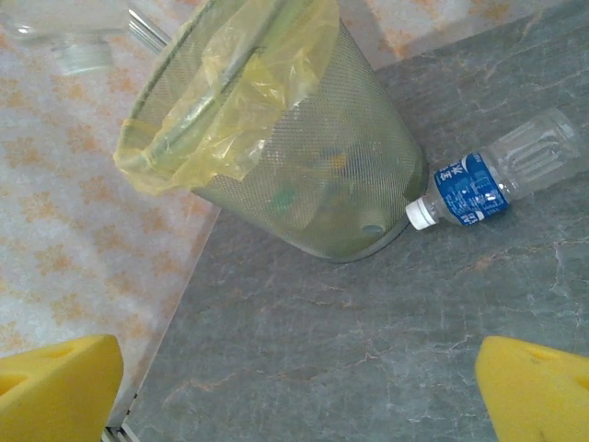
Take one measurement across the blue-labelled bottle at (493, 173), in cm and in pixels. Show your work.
Real size: about 5.7 cm
Edge pixels: (482, 149), (508, 204)
Size in pixels = sqrt((508 - 482)^2 + (204 - 149)^2) = 61 px
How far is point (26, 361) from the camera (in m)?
0.074
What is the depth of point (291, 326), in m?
0.477
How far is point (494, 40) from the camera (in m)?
0.476
